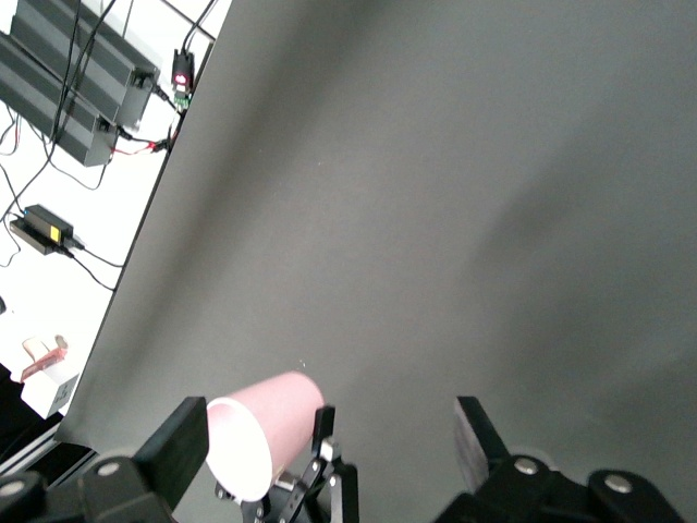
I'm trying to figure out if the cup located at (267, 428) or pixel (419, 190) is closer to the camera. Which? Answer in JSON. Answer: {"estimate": "cup located at (267, 428)"}
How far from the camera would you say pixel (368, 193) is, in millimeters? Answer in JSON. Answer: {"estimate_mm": 662}
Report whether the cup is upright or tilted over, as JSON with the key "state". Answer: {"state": "tilted over"}
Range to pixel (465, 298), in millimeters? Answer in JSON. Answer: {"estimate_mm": 671}
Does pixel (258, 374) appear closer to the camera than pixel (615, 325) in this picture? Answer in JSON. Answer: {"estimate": false}
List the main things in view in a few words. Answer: cup, grey surface, black robot parts, cables, dark electronic boxes
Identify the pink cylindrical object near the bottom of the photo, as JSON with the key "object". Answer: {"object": "cup"}
